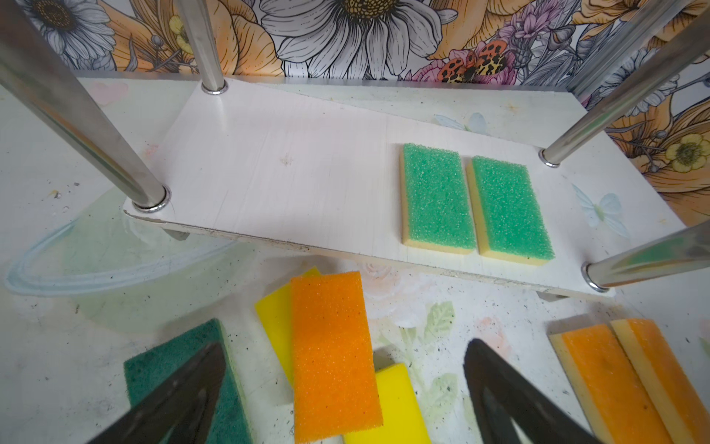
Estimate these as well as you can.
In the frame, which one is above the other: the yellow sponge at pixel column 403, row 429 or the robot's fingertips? The robot's fingertips
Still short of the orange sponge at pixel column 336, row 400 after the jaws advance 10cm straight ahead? Nope
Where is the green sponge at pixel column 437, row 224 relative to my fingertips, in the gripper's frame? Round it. 9cm right, 3cm down, 15cm forward
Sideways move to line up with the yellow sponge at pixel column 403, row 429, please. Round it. 5cm right
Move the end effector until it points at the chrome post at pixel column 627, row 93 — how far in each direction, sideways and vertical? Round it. 30cm right, 8cm up
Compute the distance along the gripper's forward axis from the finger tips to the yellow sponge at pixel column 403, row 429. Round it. 5cm
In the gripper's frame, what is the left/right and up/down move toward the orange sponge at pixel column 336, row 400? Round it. 1cm left, 12cm down
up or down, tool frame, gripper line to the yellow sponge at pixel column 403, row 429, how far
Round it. 16cm down
